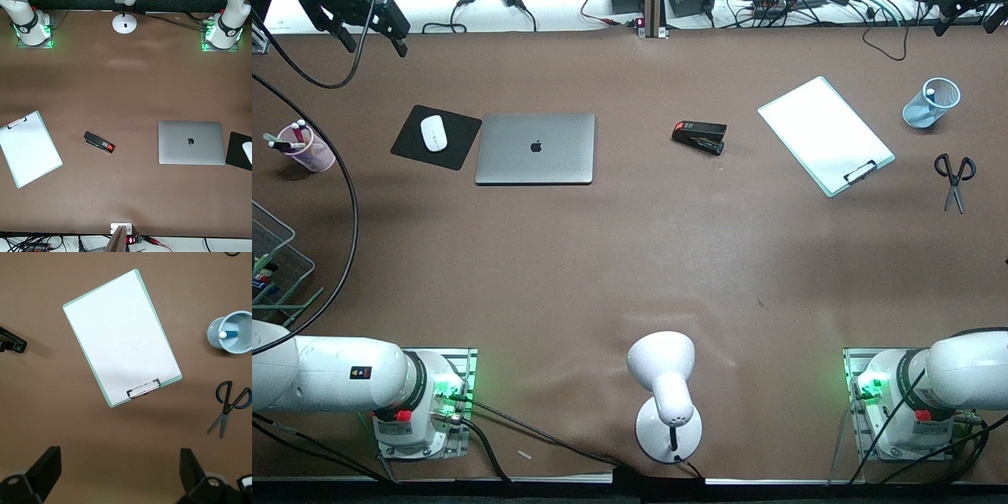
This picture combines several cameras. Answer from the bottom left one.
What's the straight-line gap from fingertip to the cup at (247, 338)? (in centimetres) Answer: 44 cm
